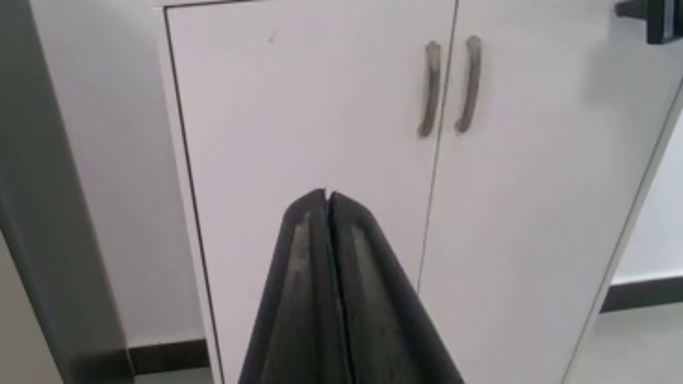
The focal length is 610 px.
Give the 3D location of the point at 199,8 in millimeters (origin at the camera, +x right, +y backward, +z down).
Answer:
(-105, -445, -134)

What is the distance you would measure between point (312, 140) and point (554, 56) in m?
0.211

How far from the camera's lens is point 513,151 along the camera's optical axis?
0.574 meters

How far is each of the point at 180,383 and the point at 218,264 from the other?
1.517 feet

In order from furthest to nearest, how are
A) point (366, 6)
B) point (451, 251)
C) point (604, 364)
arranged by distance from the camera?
point (604, 364)
point (451, 251)
point (366, 6)

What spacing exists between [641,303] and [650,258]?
0.267ft

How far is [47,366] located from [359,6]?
0.472m

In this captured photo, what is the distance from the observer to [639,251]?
1067mm

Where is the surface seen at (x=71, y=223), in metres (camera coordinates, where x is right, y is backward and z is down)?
(-0.326, -0.700, 0.037)

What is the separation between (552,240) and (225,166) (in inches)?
13.82

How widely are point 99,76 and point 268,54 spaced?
1.056 feet

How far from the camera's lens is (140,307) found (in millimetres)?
888

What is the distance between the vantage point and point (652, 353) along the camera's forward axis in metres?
1.023

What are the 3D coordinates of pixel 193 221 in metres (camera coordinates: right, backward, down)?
(-0.136, -0.542, 0.027)

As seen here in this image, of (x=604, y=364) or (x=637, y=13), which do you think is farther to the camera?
(x=604, y=364)

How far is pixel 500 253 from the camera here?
2.112ft

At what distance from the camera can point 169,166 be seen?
30.52 inches

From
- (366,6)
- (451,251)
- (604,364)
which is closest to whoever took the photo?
(366,6)

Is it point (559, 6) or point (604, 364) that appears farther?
point (604, 364)

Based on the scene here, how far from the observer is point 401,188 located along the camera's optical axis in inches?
22.34

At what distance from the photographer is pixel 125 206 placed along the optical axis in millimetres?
792

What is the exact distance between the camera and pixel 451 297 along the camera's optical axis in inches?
26.19
